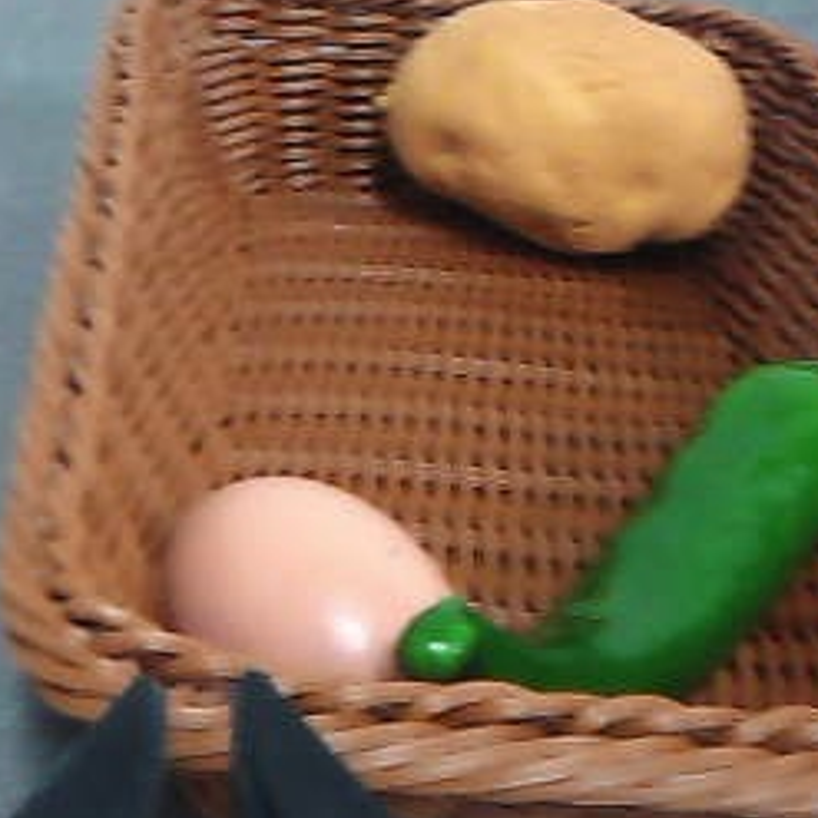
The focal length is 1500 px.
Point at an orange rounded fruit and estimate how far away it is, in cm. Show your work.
Position in the image: (571, 120)
Endpoints: (411, 47), (736, 197)
Size in pixels = sqrt((736 - 411)^2 + (197 - 47)^2) = 358 px
Real size: about 9.2 cm
Depth = focal length * real size / size in pixels = 1500 * 9.2 / 358 = 38.5 cm
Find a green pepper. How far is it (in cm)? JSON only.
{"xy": [707, 531], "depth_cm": 27.6}
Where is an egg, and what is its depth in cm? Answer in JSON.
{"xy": [299, 574], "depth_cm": 24.5}
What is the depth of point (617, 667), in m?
0.248
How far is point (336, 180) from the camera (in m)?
0.437
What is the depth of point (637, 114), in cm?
37.4
